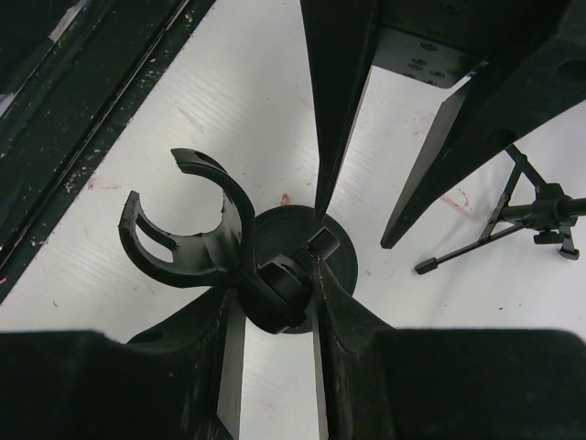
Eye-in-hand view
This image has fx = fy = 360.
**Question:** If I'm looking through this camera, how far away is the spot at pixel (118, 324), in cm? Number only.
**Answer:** 31.6

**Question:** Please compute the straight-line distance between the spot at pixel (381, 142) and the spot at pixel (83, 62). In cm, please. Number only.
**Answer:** 28.8

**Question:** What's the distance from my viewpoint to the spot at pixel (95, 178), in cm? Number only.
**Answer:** 31.8

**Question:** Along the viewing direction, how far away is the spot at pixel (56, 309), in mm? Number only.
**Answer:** 309

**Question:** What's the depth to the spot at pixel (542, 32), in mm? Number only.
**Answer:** 85

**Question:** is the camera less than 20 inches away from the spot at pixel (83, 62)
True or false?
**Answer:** True

